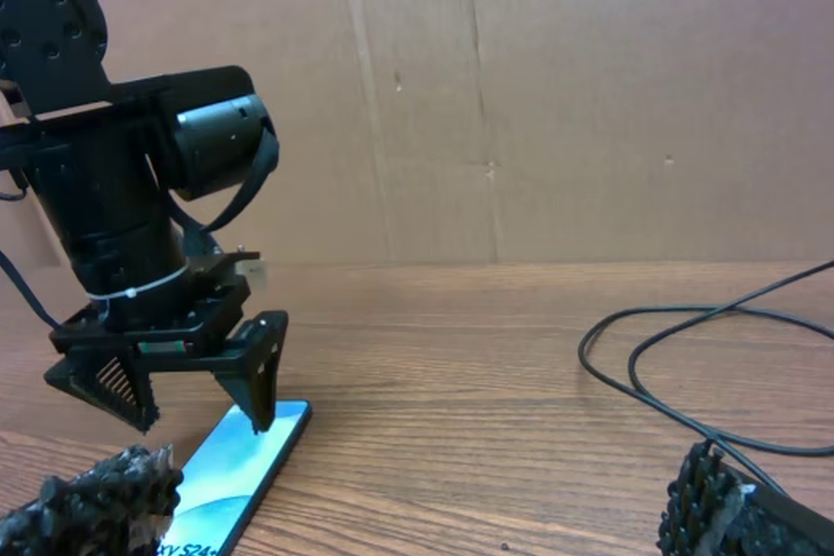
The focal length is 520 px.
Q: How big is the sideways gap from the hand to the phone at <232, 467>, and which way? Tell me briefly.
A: It comes to 14.2 centimetres left.
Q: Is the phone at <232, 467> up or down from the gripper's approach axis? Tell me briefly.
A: Move the gripper down.
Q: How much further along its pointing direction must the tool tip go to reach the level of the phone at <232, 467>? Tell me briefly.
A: Still 21.4 centimetres.
